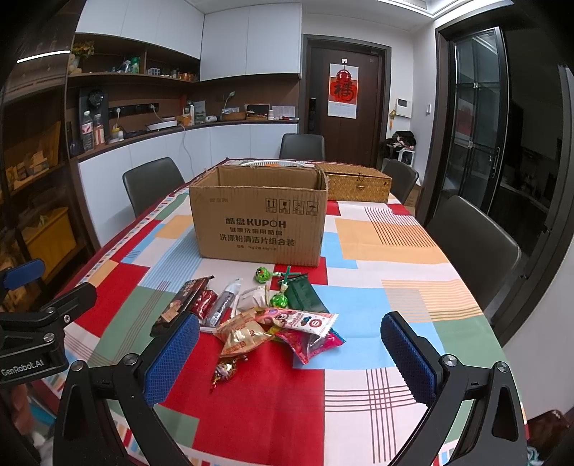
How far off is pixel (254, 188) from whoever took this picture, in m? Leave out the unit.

0.33

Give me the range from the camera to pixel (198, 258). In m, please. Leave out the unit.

0.42

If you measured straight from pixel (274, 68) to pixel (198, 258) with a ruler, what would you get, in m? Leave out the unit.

2.05

